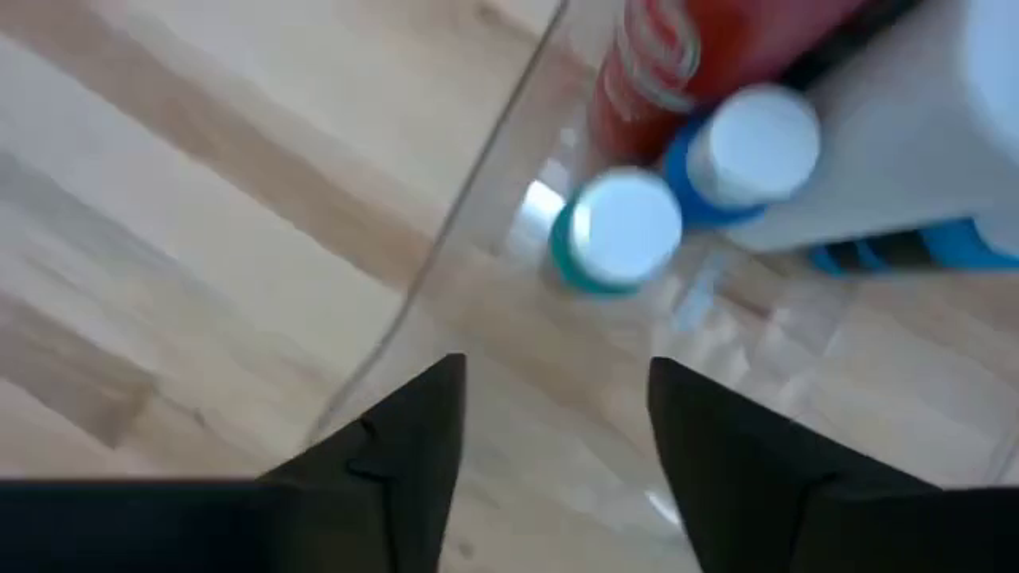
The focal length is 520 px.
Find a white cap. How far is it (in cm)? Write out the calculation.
Position in the image: (755, 150)
Endpoints: (716, 111), (796, 190)
Apparent size = sqrt((796 - 716)^2 + (190 - 111)^2) = 112 px
Physical size: about 2.8 cm
Depth = focal length * physical size / apparent size = 520 * 2.8 / 112 = 13.0 cm
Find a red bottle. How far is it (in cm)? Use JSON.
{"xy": [694, 48], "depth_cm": 12.4}
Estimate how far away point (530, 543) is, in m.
0.23
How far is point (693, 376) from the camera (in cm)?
9.4
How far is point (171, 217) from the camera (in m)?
0.23
